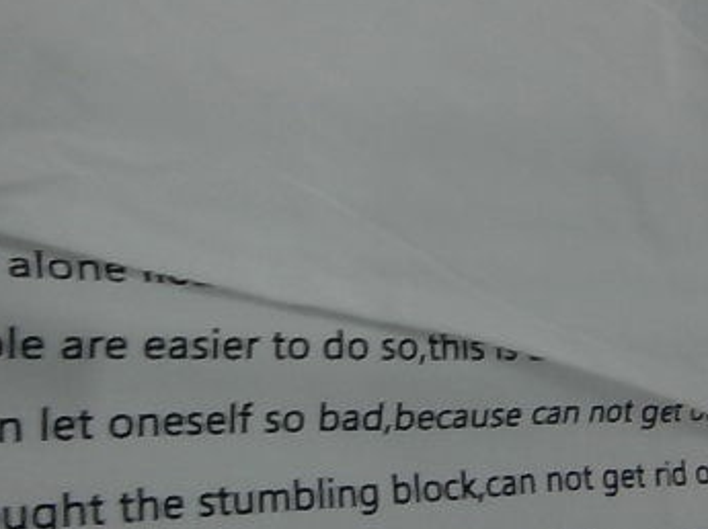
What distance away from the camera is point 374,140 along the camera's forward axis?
30.8 centimetres

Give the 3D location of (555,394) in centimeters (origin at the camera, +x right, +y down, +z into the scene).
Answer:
(6.7, 4.4, 32.4)

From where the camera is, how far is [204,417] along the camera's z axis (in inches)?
10.68

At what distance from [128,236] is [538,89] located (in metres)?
0.158

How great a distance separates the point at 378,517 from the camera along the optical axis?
29.1cm

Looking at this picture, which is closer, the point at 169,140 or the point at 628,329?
the point at 169,140

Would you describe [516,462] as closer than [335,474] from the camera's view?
No

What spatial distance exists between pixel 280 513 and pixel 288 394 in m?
0.034

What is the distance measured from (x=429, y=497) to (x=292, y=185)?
0.106 m

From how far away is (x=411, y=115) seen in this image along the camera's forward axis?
31.5cm

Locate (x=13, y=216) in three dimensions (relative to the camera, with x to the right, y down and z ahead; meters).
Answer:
(-0.092, -0.013, 0.255)

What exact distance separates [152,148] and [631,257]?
0.177 meters

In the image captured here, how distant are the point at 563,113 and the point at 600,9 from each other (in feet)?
0.154

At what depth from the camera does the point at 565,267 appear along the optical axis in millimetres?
334

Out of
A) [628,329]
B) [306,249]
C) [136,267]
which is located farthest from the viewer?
[628,329]

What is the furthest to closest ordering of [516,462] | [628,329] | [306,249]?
1. [628,329]
2. [516,462]
3. [306,249]

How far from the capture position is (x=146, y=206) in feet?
0.891

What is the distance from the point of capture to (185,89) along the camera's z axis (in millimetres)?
281

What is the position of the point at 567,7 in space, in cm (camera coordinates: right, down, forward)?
(7.8, -9.4, 35.0)

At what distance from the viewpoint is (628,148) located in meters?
0.355

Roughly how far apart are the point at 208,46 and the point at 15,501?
0.141 meters

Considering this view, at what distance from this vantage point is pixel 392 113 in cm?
31.2
